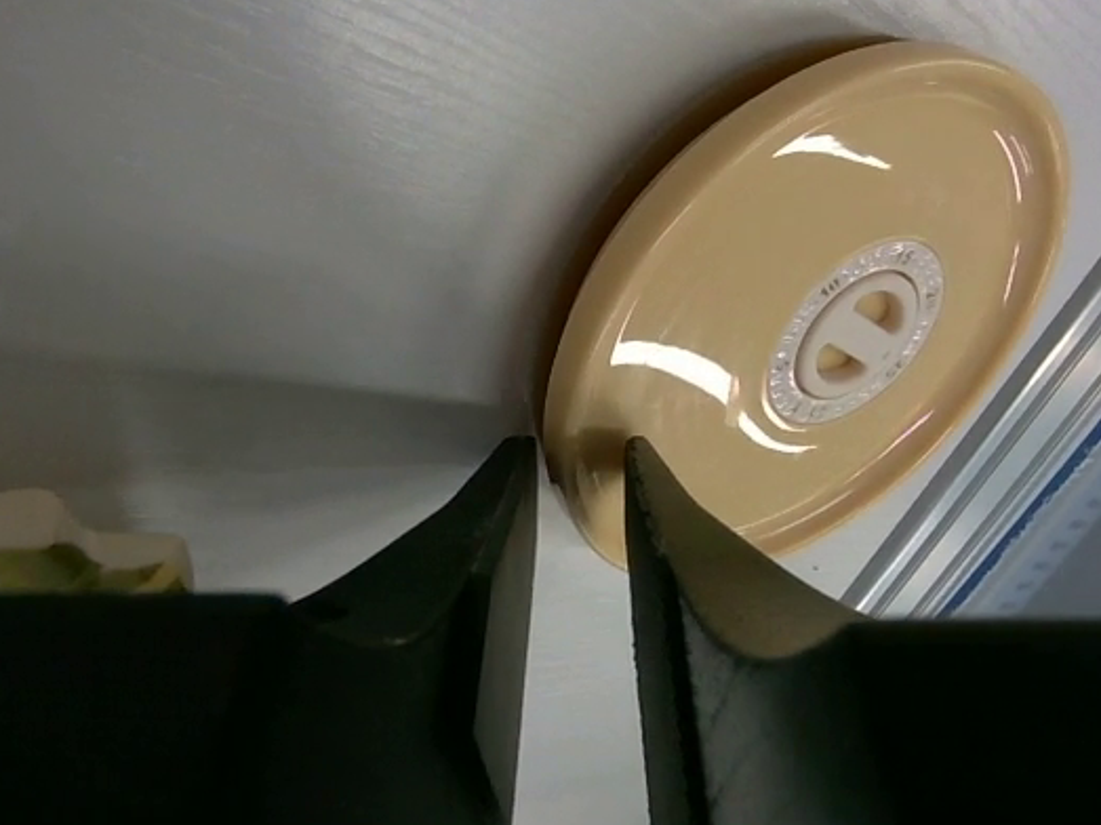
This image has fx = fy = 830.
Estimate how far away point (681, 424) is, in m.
0.153
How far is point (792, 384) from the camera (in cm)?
16.3
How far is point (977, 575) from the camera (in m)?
0.310
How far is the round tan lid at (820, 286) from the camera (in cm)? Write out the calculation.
True size ≈ 11.1 cm
Opposite edges: (581, 526), (1026, 81)
Size in the image = √((1026 - 581)² + (526 - 81)²) = 629 px
Distance from the camera = focal length × true size / size in the image = 830 × 11.1 / 629 = 14.6 cm
